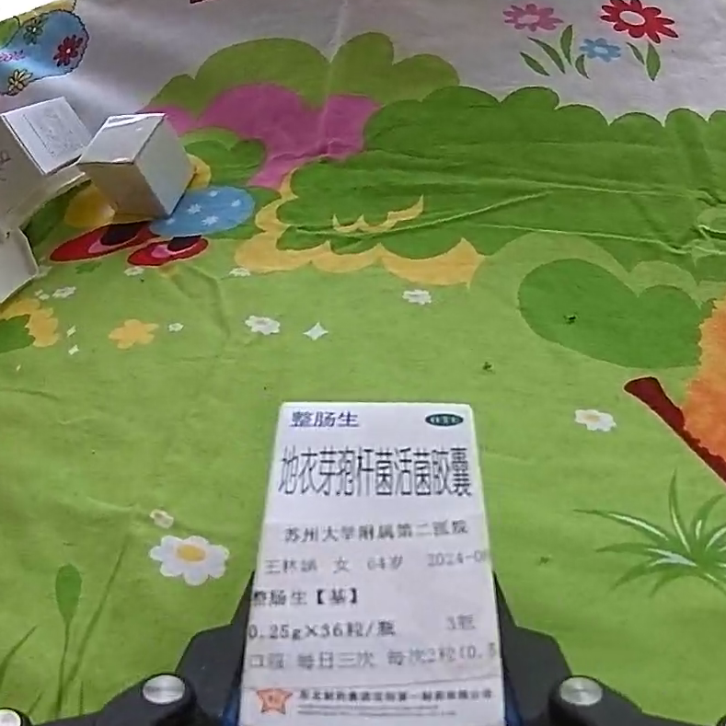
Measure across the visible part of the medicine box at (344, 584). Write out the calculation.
Actual size ~ 3.9 cm
Edge pixels: (252, 584), (493, 584)
Apparent size = 493 - 252 = 241 px
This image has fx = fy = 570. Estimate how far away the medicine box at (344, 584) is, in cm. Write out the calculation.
Depth = focal length * actual size / apparent size = 570 * 3.9 / 241 = 9.2 cm
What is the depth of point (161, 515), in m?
0.147
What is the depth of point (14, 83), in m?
0.277
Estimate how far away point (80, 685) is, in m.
0.114
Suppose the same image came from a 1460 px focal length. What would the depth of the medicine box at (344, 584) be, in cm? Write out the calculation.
Depth = focal length * actual size / apparent size = 1460 * 3.9 / 241 = 23.6 cm
